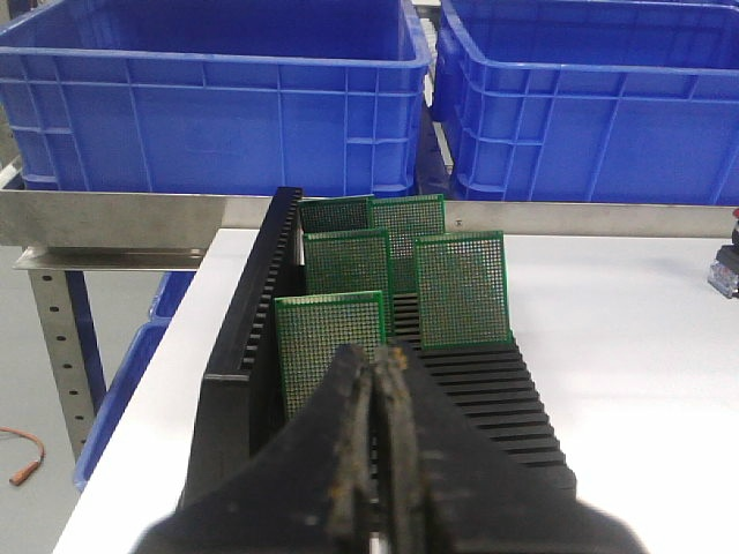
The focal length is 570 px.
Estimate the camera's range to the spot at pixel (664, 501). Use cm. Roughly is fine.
31cm
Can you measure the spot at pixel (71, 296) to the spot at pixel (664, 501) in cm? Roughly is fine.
71cm
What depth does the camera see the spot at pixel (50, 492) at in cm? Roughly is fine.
109cm
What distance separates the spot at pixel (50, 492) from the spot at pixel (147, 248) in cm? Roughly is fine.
76cm
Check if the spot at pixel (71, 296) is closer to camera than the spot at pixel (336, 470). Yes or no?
No
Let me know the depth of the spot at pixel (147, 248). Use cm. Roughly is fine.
61cm
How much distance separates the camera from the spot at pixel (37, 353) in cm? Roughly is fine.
145cm
